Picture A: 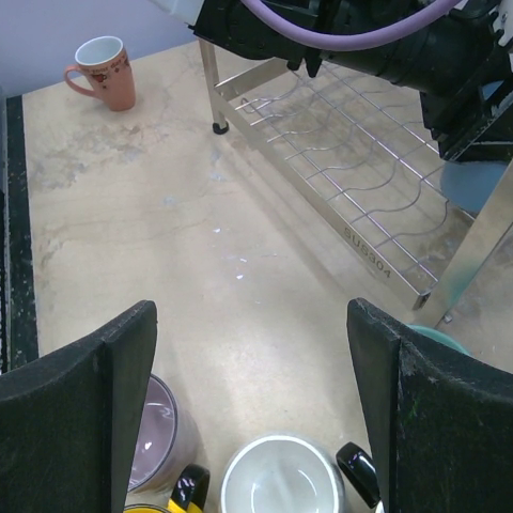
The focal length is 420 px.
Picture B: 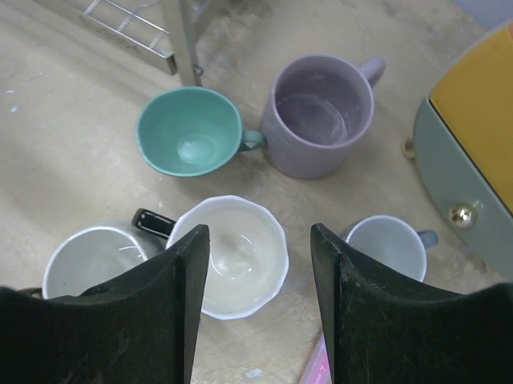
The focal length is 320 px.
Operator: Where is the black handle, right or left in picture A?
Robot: right
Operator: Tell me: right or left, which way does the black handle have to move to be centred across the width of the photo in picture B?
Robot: right
